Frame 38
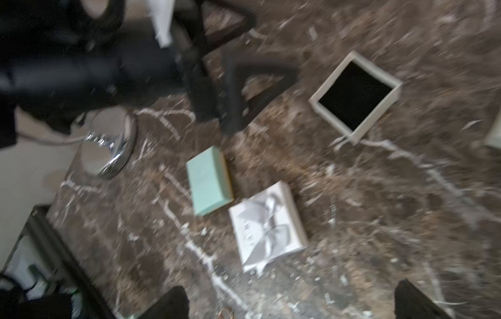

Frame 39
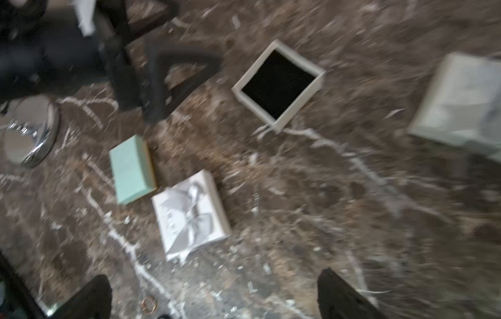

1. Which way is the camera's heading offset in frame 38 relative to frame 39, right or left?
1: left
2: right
1
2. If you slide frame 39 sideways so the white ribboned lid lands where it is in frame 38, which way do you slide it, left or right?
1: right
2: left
1
